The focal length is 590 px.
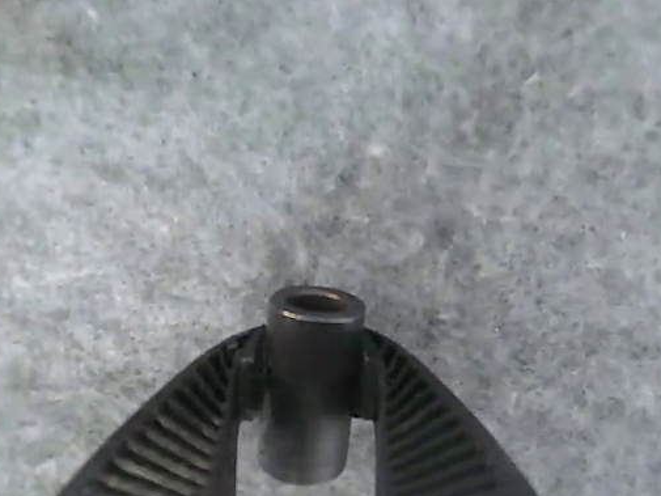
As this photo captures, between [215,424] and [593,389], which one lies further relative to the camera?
[593,389]

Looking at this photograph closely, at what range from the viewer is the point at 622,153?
0.423 ft

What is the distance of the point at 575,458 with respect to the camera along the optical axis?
5.49 inches

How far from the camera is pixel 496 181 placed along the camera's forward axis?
12.9 cm

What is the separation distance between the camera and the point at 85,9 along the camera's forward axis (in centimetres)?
12.1

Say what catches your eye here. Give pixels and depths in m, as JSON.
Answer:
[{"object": "sleeve", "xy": [309, 407], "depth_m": 0.113}]

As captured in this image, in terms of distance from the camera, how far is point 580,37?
125mm

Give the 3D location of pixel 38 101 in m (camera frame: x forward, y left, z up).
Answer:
(0.124, 0.061, 0.030)

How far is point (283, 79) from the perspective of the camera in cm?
12.5

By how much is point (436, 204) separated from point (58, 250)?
83 millimetres

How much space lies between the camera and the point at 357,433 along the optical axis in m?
0.14

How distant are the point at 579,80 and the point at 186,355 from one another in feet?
0.34

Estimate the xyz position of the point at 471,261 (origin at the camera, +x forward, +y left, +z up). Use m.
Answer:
(0.132, -0.031, -0.003)

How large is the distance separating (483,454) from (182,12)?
10.1cm

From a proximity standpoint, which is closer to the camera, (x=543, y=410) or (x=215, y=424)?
(x=215, y=424)

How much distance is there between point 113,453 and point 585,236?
4.09 inches

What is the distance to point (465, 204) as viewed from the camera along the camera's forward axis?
130 mm
